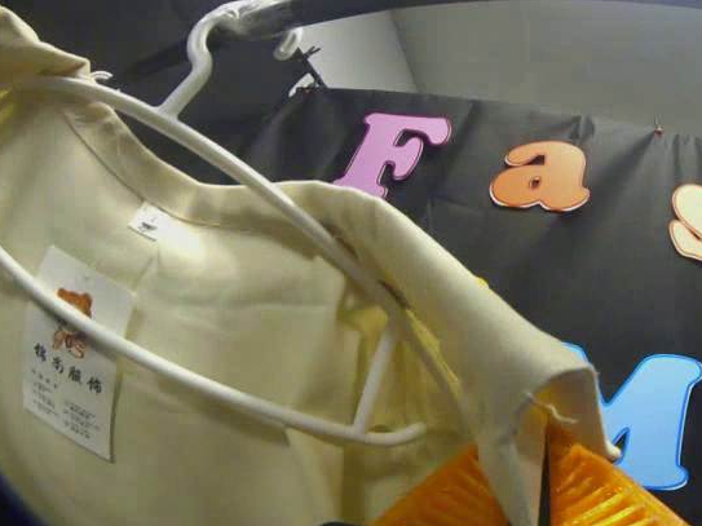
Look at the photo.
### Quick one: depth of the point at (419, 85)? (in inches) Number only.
105.1

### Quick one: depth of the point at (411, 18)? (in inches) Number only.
83.7

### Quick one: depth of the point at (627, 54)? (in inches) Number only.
61.7

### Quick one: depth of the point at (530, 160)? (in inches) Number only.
34.6

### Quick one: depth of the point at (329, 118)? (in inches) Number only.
47.1

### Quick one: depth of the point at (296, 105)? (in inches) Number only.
50.5

